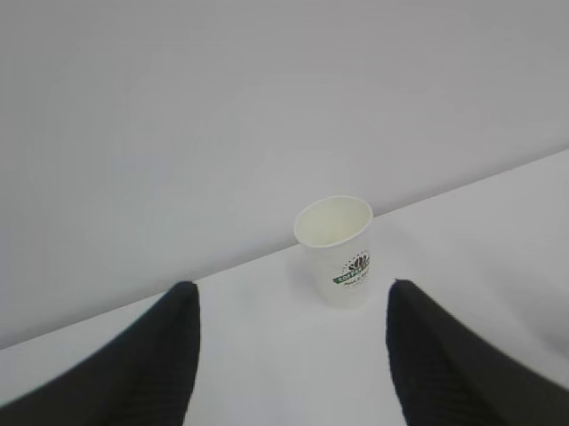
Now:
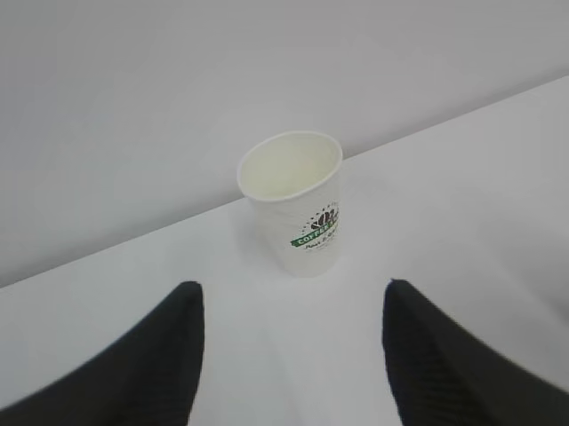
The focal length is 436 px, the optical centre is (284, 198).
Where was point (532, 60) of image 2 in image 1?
[534, 138]
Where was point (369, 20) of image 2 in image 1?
[394, 112]
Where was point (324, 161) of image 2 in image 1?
[359, 218]
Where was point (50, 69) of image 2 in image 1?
[164, 151]
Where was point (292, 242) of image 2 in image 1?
[333, 280]
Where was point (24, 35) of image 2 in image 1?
[151, 129]
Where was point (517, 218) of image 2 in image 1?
[515, 268]
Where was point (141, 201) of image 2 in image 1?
[214, 245]
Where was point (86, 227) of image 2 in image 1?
[172, 265]
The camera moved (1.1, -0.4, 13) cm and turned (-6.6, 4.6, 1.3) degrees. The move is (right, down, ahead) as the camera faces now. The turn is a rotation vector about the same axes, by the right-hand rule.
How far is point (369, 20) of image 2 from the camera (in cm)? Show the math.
Same point in image 1: (394, 112)
Lens distortion: small
Corrected for the turn = (394, 112) rotated by (6.6, -4.6, -1.3) degrees = (358, 58)
Shift in y = 58 - 20 = 38 px
Pixels from centre = 58 - 198 = -140 px
Depth = (focal length * move down - pixels from centre * move ahead) / shift = (436 * (-0.4) - (-140) * 13) / 38 = (-174.4 - (-1820)) / 38 = 1645.6 / 38 = 43.3 cm
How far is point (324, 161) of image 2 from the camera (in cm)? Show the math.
Same point in image 1: (359, 218)
Lens distortion: small
Corrected for the turn = (359, 218) rotated by (6.6, -4.6, -1.3) degrees = (323, 166)
Shift in y = 166 - 161 = 5 px, too small to triangulate
Depth ≈ 37.4 cm
